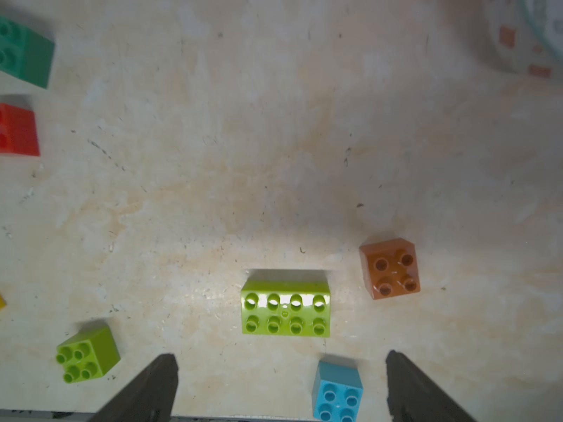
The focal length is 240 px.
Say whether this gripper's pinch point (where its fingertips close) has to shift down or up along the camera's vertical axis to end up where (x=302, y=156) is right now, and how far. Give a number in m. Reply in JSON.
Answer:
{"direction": "up", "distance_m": 0.091}

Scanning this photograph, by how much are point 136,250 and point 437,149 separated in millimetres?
234

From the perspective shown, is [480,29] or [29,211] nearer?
[480,29]

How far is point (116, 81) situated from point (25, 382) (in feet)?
0.893

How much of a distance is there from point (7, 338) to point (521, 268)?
1.409 ft

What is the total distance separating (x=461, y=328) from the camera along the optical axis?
6.71 inches

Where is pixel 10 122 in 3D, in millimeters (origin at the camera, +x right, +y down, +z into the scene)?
(-190, -58, 171)

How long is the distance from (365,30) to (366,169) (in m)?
0.082

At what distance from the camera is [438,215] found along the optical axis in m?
0.164

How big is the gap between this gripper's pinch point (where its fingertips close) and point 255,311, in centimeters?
7.9

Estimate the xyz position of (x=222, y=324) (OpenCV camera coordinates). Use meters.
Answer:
(-0.049, 0.087, 0.191)

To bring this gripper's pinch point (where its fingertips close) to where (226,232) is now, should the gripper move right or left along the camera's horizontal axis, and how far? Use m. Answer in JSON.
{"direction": "left", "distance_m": 0.043}

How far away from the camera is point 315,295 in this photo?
0.163 metres

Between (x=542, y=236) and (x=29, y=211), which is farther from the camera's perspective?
(x=29, y=211)

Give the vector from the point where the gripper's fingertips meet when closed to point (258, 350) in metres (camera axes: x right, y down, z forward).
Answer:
(-0.020, 0.052, 0.098)

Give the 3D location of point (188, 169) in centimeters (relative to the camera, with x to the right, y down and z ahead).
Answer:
(-6.9, -2.8, 17.9)

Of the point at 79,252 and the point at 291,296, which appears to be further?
the point at 79,252

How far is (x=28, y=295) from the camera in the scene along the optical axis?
20.6cm

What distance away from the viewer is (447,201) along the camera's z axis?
163 mm

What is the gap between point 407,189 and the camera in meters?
0.165

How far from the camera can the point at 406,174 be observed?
16.4 cm

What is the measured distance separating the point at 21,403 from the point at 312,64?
384 millimetres

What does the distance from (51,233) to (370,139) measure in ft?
0.860

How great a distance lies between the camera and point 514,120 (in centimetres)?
15.3

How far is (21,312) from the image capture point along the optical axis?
20.9 cm
